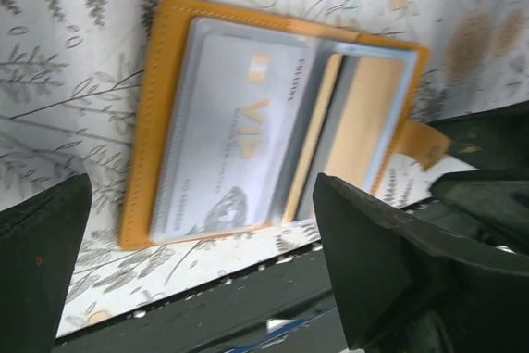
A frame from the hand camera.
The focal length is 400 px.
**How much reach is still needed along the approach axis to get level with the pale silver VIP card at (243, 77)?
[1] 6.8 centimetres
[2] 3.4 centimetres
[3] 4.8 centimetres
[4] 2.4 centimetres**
[2] 3.4 centimetres

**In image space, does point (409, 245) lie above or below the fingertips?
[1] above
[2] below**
[2] below

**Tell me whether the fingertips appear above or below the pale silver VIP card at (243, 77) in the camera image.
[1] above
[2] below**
[2] below

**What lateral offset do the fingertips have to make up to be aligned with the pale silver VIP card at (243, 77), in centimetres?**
Right 1.5 centimetres

